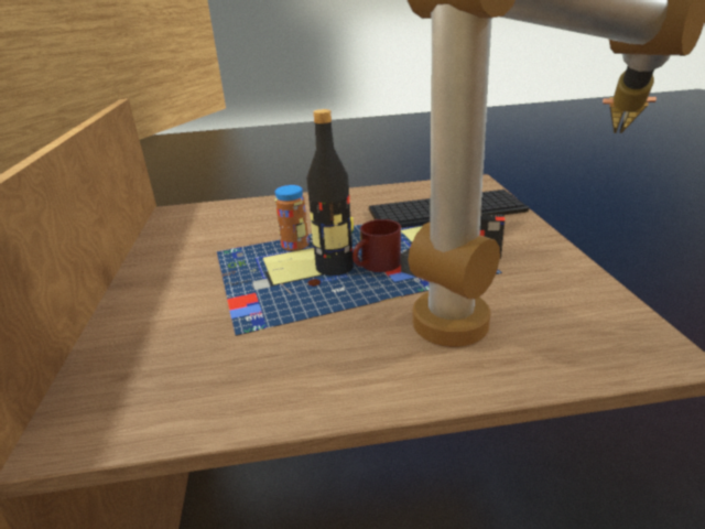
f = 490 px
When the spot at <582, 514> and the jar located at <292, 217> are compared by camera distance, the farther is the spot at <582, 514>.
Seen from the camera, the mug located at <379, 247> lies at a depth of 92.6 cm.
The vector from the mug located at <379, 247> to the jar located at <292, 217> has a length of 20.2 cm.
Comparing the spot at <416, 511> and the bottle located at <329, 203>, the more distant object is the spot at <416, 511>.
